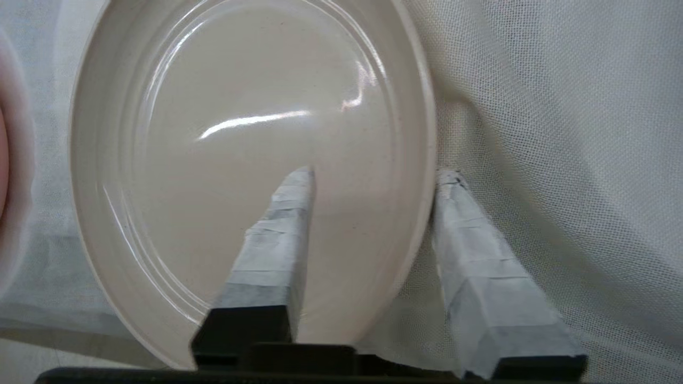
point (365, 244) z-depth: 151mm
range to point (188, 218): 187mm
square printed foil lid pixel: not visible
cream plate in view: yep
